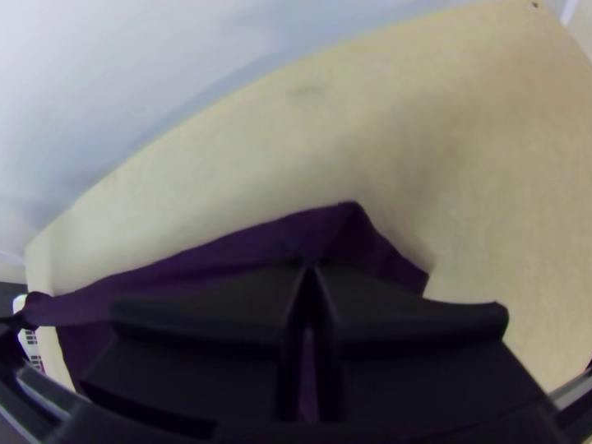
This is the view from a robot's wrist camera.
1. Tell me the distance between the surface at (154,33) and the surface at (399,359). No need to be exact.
It's about 355 mm.
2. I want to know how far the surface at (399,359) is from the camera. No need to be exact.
It's 40 mm away.
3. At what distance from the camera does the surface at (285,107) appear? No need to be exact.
The depth is 246 mm.
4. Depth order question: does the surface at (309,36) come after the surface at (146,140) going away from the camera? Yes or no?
no
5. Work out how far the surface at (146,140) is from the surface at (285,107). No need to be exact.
The distance is about 305 mm.
